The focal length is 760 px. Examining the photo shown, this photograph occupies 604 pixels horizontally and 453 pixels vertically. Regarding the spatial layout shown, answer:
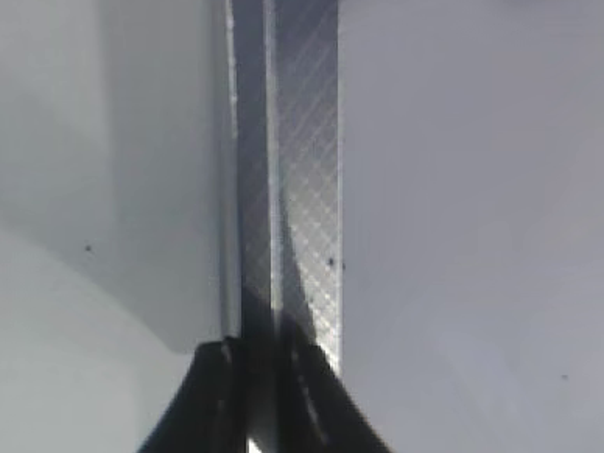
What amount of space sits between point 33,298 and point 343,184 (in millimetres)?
53

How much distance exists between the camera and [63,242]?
0.120 m

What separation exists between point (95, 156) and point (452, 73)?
5.7 cm

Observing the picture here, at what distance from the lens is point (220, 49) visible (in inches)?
4.48

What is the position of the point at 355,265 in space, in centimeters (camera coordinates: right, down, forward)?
(0.9, 0.7, 13.0)

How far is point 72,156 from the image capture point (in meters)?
0.115

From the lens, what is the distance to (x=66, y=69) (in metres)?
0.110

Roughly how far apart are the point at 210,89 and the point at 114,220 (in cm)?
2.6

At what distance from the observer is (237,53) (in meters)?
0.113

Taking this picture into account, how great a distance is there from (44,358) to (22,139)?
38 mm

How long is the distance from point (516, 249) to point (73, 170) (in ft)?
0.249

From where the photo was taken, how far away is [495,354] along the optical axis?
14.1cm

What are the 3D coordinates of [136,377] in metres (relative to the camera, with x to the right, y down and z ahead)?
(-0.028, 0.026, 0.131)

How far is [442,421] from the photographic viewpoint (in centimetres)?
14.3

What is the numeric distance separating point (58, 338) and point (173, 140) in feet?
0.126

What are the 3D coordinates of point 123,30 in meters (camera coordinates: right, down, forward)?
(-0.026, -0.029, 0.110)

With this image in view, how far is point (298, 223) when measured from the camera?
12.2 cm

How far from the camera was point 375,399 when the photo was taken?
0.137 meters
